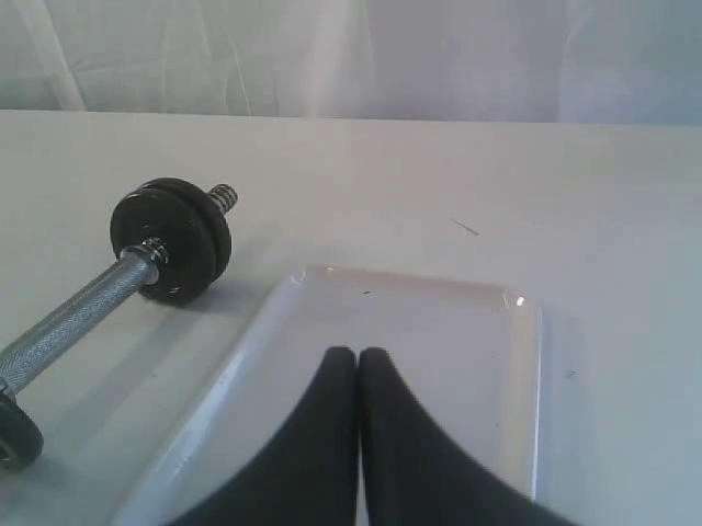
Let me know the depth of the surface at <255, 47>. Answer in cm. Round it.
Roughly 74 cm.
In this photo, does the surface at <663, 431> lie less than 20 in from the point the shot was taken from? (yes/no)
yes
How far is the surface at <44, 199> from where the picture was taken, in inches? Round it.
I'd estimate 22 in.
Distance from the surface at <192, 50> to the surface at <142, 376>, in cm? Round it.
Roughly 57 cm.
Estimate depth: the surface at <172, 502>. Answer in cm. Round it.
Approximately 27 cm.
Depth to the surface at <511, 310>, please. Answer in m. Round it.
The depth is 0.37 m.
